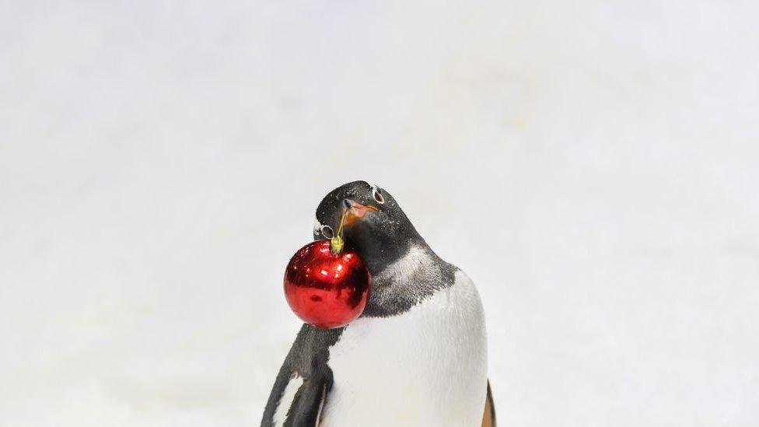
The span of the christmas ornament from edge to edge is 0.07 m.
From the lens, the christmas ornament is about 1.48 m away.
